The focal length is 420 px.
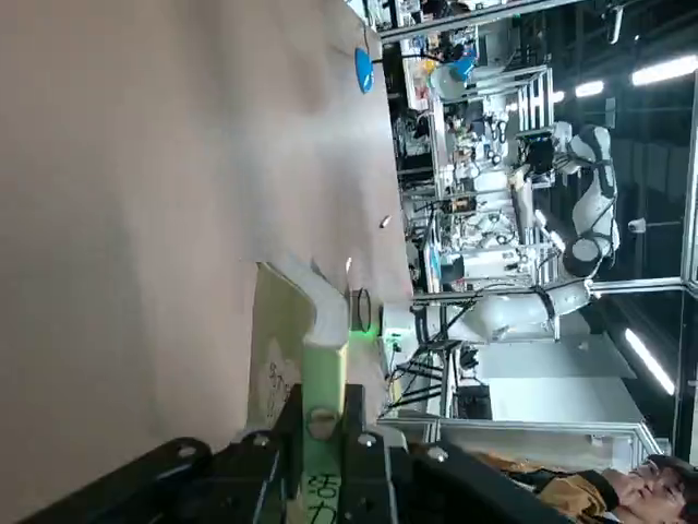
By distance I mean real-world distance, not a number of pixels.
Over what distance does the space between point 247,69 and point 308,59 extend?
30.3cm

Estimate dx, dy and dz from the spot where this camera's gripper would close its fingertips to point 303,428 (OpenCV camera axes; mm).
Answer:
(-6, -2, -28)

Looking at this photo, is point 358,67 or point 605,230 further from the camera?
point 358,67

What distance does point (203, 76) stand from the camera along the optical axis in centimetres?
53.6

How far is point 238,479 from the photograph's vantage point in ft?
0.289

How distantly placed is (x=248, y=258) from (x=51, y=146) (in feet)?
0.992

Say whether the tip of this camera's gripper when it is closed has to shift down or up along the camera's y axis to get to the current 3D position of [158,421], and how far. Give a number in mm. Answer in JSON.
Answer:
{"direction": "down", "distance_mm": 103}

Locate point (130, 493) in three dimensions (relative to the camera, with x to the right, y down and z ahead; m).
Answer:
(-0.046, 0.047, 0.088)

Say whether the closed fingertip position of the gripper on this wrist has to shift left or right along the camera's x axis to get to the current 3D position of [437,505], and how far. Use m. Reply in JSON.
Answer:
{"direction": "right", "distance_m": 0.029}

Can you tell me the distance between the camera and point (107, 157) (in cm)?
38.3

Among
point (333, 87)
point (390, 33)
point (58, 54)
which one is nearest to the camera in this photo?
point (58, 54)

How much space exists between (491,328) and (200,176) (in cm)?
91.7

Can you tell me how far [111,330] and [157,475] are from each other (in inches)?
12.92

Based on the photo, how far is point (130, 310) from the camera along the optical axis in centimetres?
39.7

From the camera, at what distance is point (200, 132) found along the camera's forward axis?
522mm

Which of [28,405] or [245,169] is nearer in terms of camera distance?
[28,405]

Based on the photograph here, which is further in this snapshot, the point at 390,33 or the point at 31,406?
the point at 390,33

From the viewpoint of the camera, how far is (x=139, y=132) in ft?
1.389

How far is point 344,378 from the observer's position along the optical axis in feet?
0.422

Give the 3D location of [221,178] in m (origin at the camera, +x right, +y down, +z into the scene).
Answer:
(-0.170, -0.118, 0.559)

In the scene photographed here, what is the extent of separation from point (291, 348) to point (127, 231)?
0.302 meters

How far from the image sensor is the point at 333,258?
0.975 meters

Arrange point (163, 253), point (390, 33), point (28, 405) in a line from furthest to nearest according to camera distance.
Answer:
point (390, 33), point (163, 253), point (28, 405)

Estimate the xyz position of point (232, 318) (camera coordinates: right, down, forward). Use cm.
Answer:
(-15.7, 6.7, 56.2)

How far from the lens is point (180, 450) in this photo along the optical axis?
10.3cm

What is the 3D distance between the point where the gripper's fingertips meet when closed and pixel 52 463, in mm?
284

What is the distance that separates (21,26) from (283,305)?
32.6cm
